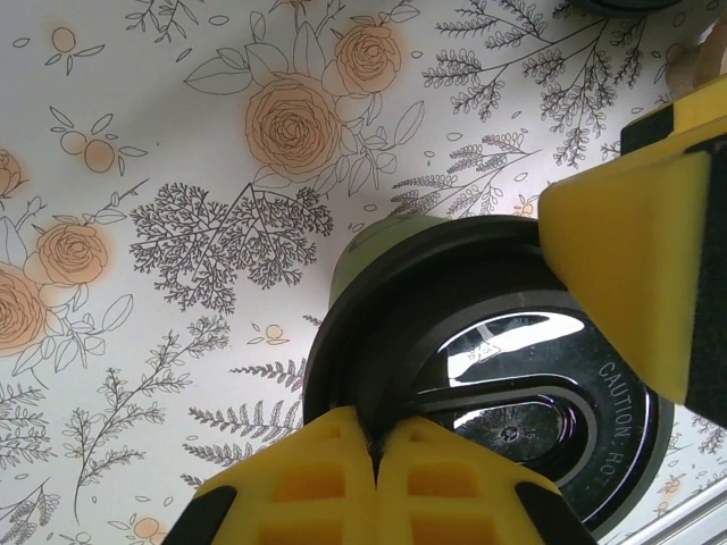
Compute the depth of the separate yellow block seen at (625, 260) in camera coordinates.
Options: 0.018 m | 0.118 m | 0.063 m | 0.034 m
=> 0.063 m
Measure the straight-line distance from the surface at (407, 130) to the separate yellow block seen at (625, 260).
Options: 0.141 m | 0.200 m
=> 0.141 m
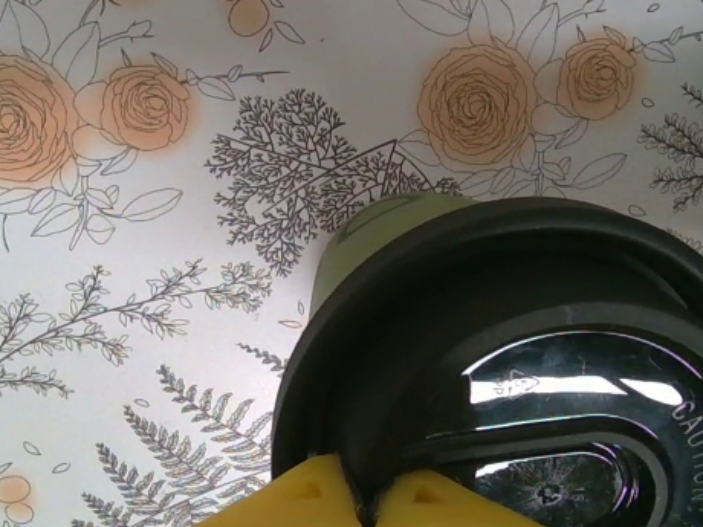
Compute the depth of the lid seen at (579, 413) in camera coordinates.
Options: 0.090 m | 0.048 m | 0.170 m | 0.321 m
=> 0.090 m
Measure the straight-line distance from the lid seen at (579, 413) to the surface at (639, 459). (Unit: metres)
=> 0.014 m
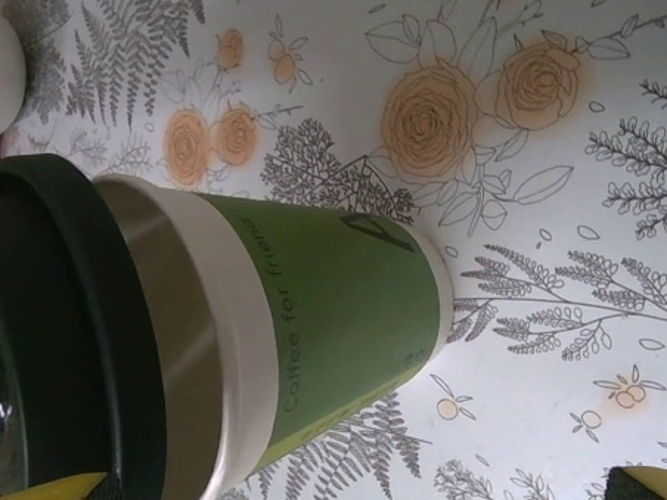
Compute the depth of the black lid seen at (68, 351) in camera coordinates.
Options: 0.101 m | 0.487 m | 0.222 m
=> 0.101 m
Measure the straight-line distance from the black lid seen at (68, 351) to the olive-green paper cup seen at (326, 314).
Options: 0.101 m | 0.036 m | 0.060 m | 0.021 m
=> 0.060 m
